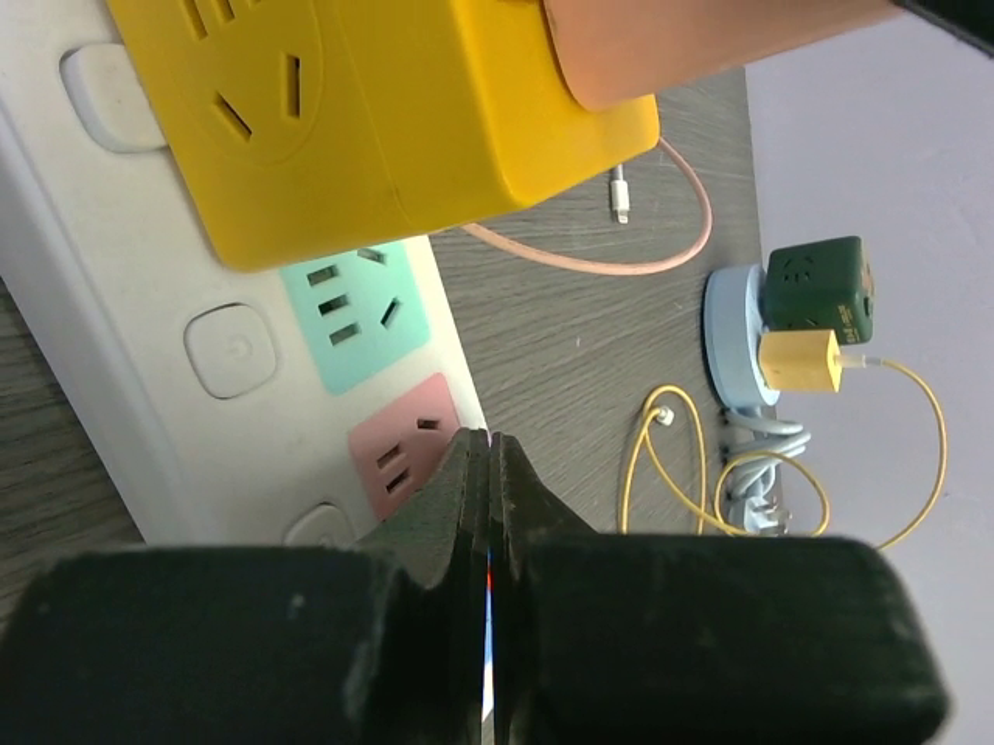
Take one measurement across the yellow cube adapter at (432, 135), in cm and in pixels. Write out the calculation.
Physical size ≈ 8.1 cm
Endpoints: (165, 135), (657, 135)
Size in the image = 657 − 165 = 492 px
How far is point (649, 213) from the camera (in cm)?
34.2
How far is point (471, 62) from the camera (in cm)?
6.8
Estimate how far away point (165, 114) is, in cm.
9.3
